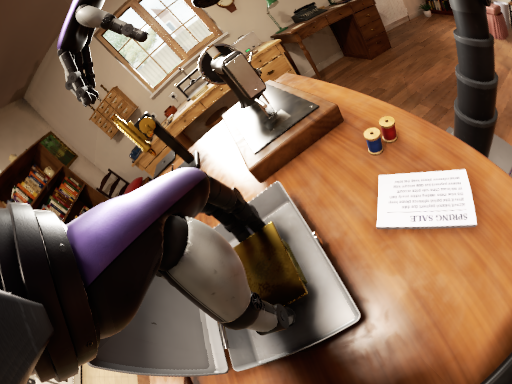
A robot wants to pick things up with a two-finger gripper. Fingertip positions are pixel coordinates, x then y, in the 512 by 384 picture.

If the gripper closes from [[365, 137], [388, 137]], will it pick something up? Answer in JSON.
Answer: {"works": false, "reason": "slips"}

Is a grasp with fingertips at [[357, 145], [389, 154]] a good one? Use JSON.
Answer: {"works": true}

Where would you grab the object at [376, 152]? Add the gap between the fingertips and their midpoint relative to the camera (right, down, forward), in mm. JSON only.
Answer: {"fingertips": [[363, 146], [387, 146]], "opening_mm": 46, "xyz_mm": [211, -81, 318]}

